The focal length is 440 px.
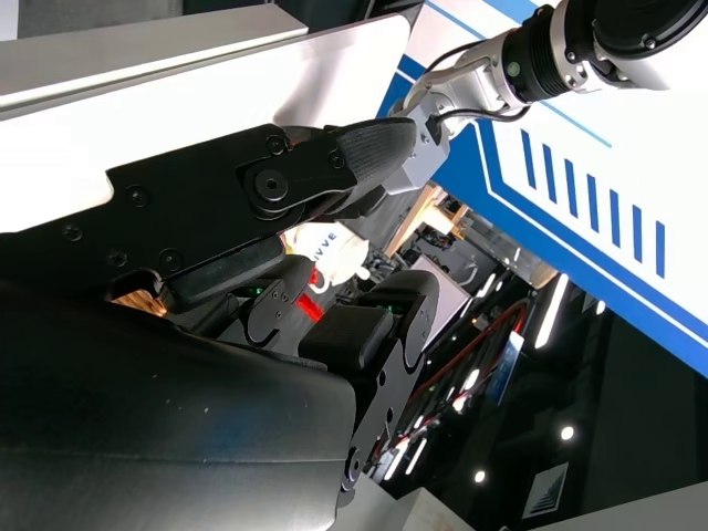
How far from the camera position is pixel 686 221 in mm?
1066

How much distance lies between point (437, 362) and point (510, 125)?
13.666ft

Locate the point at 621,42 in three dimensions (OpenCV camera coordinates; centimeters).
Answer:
(17.4, -14.8, 28.3)

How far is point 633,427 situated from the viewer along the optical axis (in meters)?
2.703

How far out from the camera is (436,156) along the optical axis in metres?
0.366

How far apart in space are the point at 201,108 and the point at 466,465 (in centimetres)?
384.3

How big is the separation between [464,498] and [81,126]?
3.730 meters

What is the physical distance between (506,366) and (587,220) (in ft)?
10.087

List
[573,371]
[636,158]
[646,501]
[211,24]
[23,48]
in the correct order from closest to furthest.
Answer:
[23,48] < [211,24] < [636,158] < [646,501] < [573,371]

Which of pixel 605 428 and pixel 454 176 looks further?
pixel 605 428

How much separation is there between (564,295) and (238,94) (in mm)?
4588

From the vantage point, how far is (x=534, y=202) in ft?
4.121

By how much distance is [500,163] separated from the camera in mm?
1255

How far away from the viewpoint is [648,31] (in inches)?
10.66

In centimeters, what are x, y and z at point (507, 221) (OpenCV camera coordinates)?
(45.8, -14.2, 132.9)

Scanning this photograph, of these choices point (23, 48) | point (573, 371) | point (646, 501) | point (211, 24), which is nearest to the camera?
point (23, 48)

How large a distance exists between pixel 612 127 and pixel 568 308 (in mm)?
3541

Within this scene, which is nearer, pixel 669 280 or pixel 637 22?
pixel 637 22

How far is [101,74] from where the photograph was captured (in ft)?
0.899

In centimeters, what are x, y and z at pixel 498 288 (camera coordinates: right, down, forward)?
(158.3, 22.1, 487.8)

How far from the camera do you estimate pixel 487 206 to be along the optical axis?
1341mm

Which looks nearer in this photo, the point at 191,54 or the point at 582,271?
the point at 191,54

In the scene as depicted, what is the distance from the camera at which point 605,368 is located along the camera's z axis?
128.05 inches
